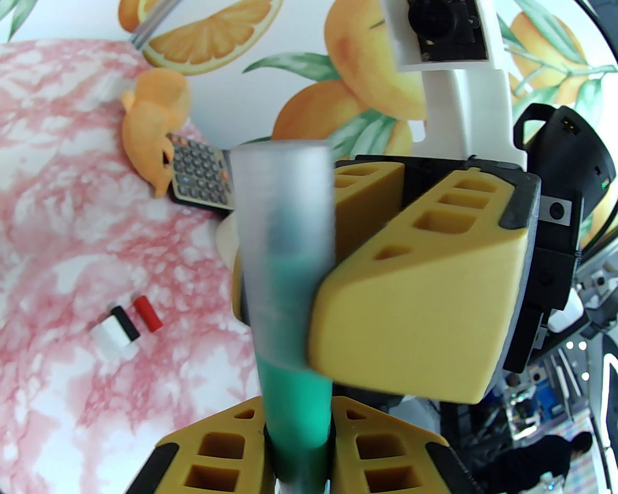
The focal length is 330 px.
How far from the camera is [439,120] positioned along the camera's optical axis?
0.115 meters

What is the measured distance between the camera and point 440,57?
3.51 inches

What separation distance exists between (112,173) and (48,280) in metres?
0.182

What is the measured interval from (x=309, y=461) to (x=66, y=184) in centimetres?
37.5

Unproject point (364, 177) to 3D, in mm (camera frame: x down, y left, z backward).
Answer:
(-20, -18, -89)

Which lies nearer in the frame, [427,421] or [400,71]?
[400,71]

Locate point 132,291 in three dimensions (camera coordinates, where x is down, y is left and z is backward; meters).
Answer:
(0.046, 0.179, -0.312)

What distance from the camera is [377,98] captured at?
1.739 feet

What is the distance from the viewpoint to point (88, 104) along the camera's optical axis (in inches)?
14.34

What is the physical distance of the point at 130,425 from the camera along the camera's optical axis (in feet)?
0.748

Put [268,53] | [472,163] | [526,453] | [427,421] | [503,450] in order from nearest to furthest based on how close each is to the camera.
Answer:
[472,163] → [268,53] → [427,421] → [526,453] → [503,450]

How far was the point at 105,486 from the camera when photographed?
0.170 meters

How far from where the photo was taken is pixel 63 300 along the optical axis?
0.779 ft

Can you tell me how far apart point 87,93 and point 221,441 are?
1.694ft

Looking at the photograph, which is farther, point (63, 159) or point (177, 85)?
point (177, 85)

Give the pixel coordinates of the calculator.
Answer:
(200, 176)

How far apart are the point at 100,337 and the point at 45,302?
6.5cm

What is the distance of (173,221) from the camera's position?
16.37 inches
